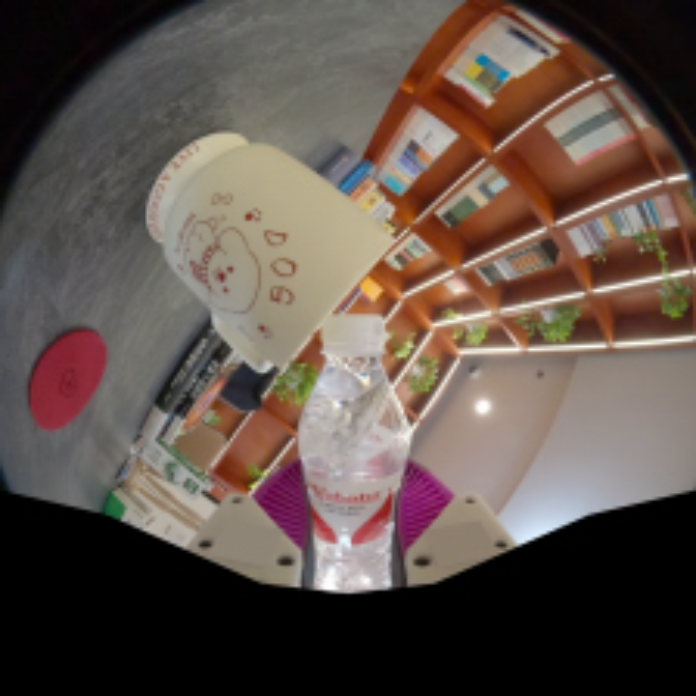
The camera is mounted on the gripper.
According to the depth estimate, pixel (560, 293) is 124 cm from the camera.
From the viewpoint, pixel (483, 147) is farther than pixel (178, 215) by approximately 71 cm.
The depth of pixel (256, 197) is 8 cm.
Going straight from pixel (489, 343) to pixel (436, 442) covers 105 cm.
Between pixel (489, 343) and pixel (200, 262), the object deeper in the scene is pixel (489, 343).
